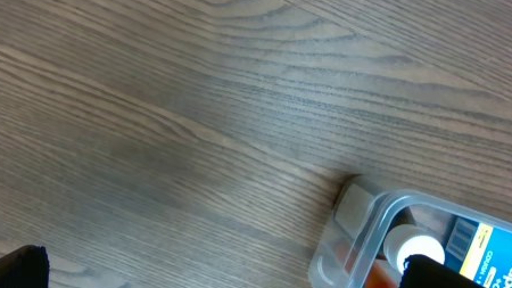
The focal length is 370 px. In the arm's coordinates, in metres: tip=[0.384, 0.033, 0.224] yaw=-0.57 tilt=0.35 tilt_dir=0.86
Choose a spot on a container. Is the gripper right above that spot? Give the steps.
Container: at (370, 204)
Spot straight below the gripper: (210, 145)
Offset right in the picture ≈ 0.112 m
Offset up in the picture ≈ -0.033 m
Picture right, in the arm's axes = (cos(yaw), sin(yaw)) = (cos(-0.57), sin(-0.57)) = (0.842, -0.540)
Picture up, in the arm's axes = (-sin(yaw), cos(yaw)) = (0.540, 0.842)
Move = offset right · picture right + offset up · picture up = 0.112 · (0.842, -0.540) + (-0.033) · (0.540, 0.842) = (0.076, -0.088) m
Target = tip + move = (0.384, 0.033) + (0.076, -0.088) = (0.460, -0.055) m
Distance to move = √(0.076² + (-0.088)²) = 0.116 m
Lined up (within 0.02 m)? 0.116 ≥ 0.02, so no
